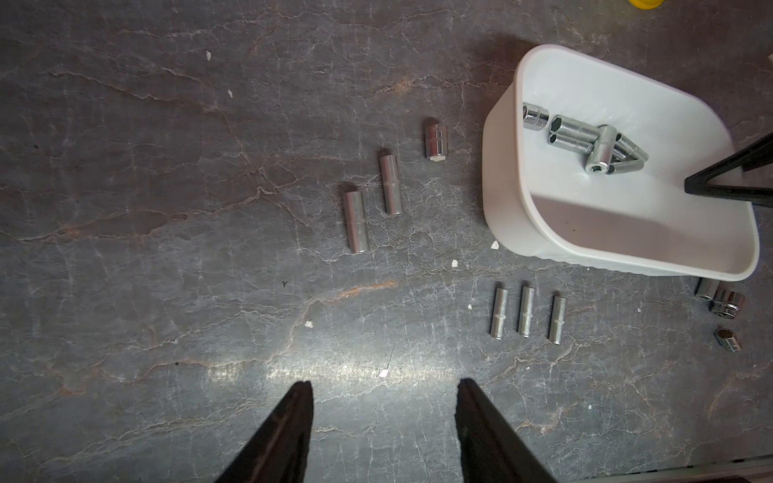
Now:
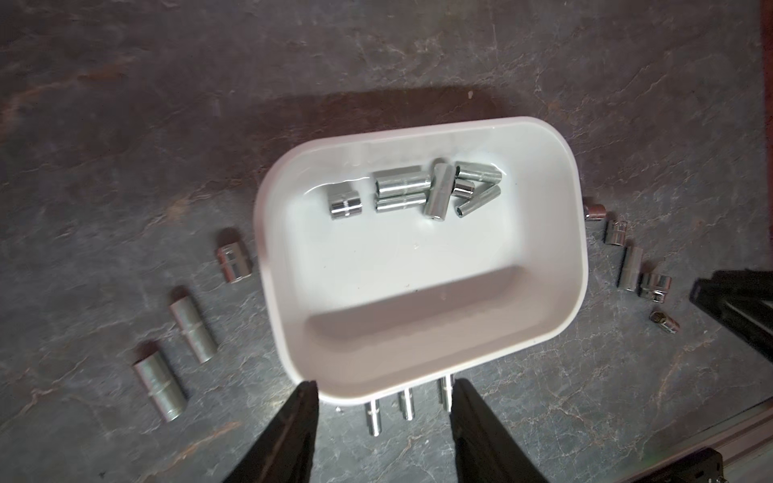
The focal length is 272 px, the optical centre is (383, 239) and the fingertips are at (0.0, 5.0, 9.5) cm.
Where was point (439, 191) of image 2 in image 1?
[608, 144]
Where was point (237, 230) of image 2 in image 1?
[439, 122]
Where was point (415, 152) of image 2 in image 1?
[591, 111]
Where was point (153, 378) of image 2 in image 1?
[357, 210]
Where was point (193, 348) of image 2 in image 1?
[390, 200]
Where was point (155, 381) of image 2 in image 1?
[358, 213]
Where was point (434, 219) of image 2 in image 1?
[597, 168]
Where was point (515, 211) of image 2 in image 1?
[649, 188]
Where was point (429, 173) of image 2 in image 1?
[597, 130]
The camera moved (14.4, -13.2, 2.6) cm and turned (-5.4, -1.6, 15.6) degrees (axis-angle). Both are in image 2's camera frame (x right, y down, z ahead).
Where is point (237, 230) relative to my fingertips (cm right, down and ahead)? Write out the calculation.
Same point in image 1: (439, 122)
Lens distortion: small
Corrected for the turn = (439, 122) rotated by (5.4, 1.6, -15.6) degrees = (411, 77)
Parallax in x = 411 - 237 = 174 px
Pixels from centre = 411 - 383 = 28 px
Depth = (focal length · move right - pixels from centre · move ahead) / parallax = (272 · 14.4 - 28 · 2.6) / 174 = (3916.8 - 72.8) / 174 = 3844 / 174 = 22.1 cm
Right of the camera = (x - centre x) · depth / focal length = (237 - 383) · 22.1 / 272 = -11.9 cm
Down from the camera = (y - centre y) · depth / focal length = (230 - 239) · 22.1 / 272 = -0.7 cm
Offset = (right, down, depth) - fingertips = (-11.9, -0.7, 22.1) - (0.0, 5.0, 9.5) = (-11.9, -5.7, 12.6) cm
Between the fingers? no
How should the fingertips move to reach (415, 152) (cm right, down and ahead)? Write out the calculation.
Same point in image 1: (591, 111)
Lens distortion: small
Corrected for the turn = (591, 111) rotated by (5.4, 1.6, -15.6) degrees = (567, 17)
Parallax in x = 567 - 415 = 152 px
Pixels from centre = 567 - 383 = 184 px
Depth = (focal length · move right - pixels from centre · move ahead) / parallax = (272 · 14.4 - 184 · 2.6) / 152 = (3916.8 - 478.4) / 152 = 3438.4 / 152 = 22.6 cm
Right of the camera ≈ 2.6 cm
Down from the camera ≈ -6.8 cm
Offset = (right, down, depth) - fingertips = (2.6, -6.8, 22.6) - (0.0, 5.0, 9.5) = (2.6, -11.8, 13.1) cm
Between the fingers? no
